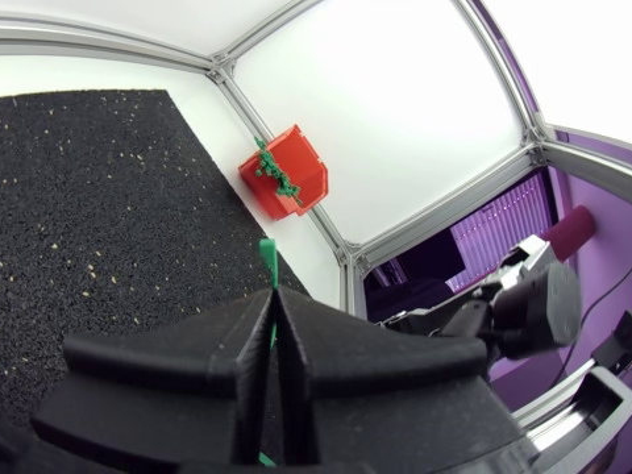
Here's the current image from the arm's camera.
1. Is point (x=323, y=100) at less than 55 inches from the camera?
yes
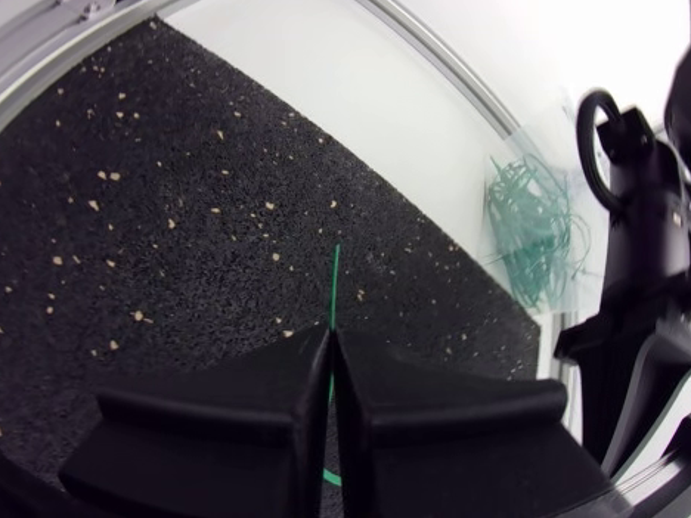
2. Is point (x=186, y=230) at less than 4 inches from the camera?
no
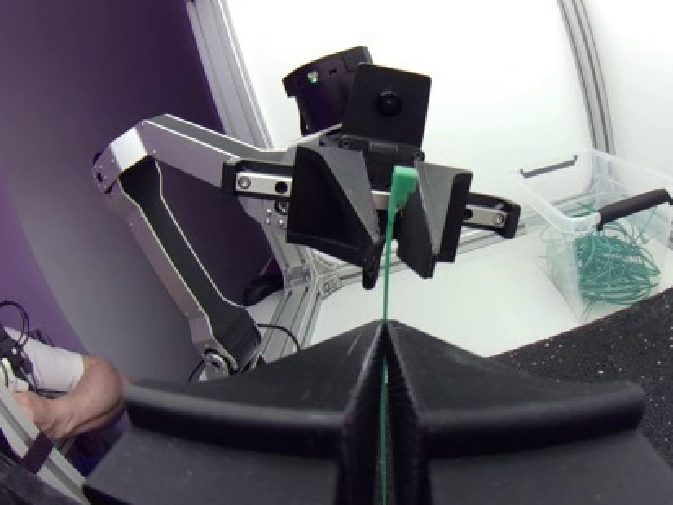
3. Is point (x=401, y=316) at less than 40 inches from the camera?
yes
